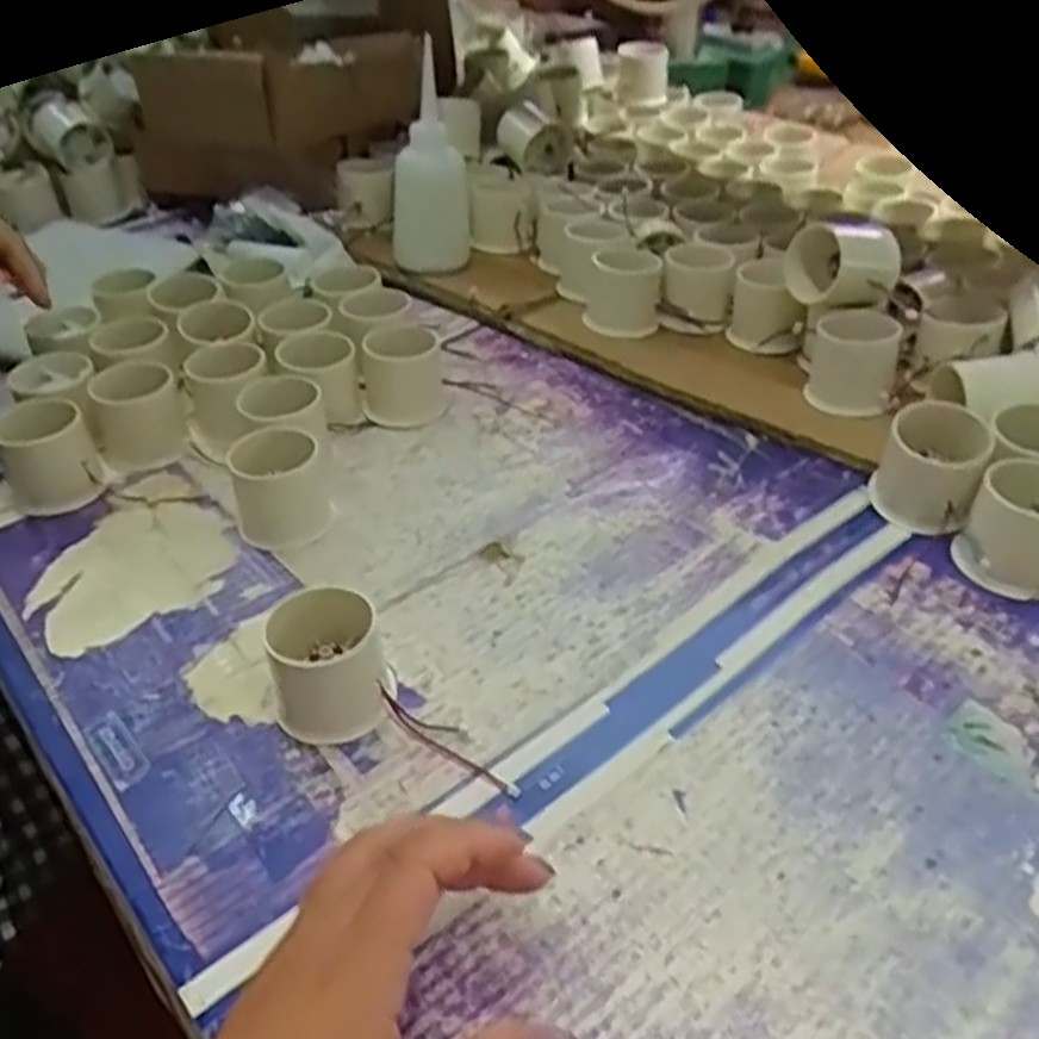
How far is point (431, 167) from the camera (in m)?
0.75
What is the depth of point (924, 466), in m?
0.50
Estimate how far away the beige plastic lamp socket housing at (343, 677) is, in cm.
43.5
